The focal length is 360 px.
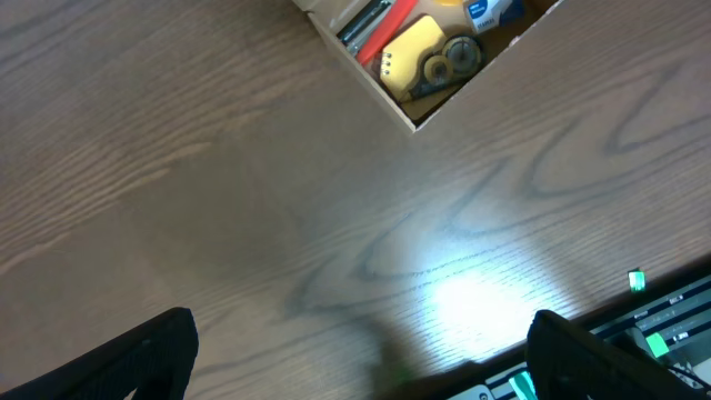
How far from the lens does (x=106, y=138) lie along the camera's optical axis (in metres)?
0.427

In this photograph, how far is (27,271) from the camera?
1.500 ft

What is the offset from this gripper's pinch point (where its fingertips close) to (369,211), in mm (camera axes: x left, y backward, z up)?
(-14, -316, 22)

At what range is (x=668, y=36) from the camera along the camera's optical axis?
0.364 m

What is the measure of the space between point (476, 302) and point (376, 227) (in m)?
0.144

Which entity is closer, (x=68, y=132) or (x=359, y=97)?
(x=359, y=97)

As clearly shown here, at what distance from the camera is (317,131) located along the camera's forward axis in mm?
406

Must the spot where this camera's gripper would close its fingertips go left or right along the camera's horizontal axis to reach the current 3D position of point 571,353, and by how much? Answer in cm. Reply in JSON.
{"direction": "right", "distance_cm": 4.6}

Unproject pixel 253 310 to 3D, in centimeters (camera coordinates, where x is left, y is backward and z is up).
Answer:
(12.7, -43.8, -13.3)

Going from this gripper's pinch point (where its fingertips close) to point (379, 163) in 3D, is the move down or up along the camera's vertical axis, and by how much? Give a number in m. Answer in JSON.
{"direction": "up", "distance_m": 0.075}

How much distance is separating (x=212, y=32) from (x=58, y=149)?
0.240 meters

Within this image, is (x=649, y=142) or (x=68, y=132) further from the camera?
(x=68, y=132)

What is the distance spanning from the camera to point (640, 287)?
0.393 metres

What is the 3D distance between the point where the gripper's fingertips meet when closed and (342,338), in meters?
0.362

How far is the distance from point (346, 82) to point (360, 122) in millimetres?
46

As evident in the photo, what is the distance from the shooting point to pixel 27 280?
0.459 meters

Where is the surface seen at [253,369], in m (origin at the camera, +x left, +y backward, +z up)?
(0.130, -0.448, -0.210)

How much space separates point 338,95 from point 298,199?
126mm

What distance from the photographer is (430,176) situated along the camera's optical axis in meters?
0.401

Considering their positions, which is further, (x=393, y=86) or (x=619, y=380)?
(x=393, y=86)

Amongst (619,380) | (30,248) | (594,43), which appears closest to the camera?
(619,380)

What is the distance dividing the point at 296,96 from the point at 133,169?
216 millimetres

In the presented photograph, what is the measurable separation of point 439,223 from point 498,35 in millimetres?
208

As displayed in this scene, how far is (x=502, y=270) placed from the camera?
0.407 metres

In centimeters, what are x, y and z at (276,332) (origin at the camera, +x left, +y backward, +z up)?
(10.0, -43.9, -16.1)

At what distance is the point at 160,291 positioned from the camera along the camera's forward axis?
44.5cm

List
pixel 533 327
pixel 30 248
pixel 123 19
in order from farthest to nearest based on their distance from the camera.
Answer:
pixel 30 248
pixel 123 19
pixel 533 327
